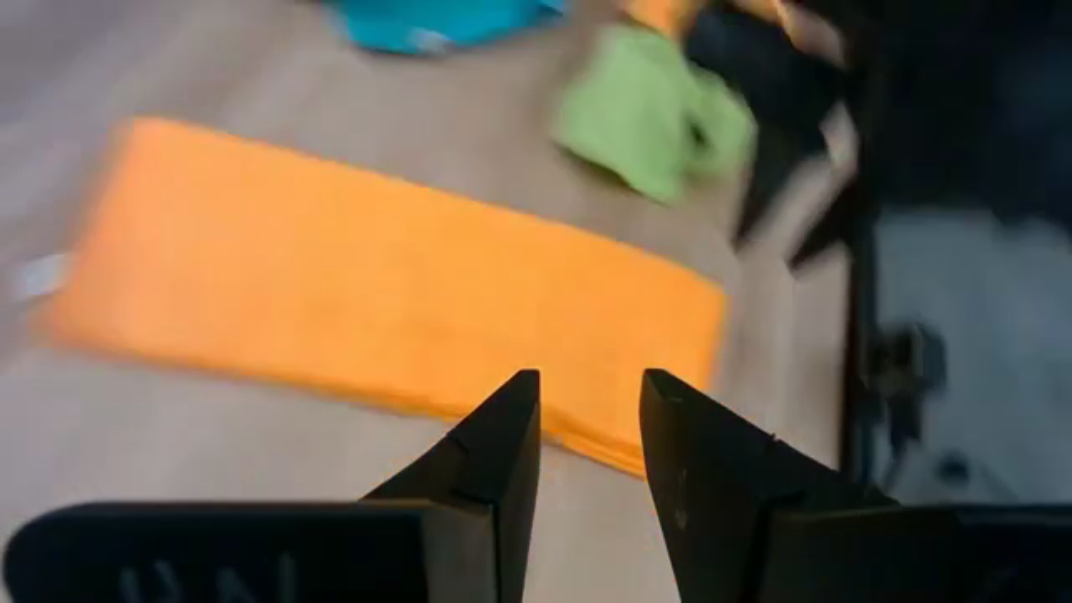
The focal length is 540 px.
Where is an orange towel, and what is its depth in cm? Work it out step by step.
Location: (273, 265)
Edge pixels: (88, 224), (708, 367)
Apparent size = √((708 - 88)² + (367 - 224)²) = 636 px
True size ≈ 38.6 cm
Depth = focal length · true size / apparent size = 540 · 38.6 / 636 = 32.8 cm
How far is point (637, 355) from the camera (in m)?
0.356
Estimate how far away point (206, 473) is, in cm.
27.0
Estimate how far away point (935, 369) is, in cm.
35.6
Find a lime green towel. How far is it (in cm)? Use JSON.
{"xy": [657, 123], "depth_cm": 42.7}
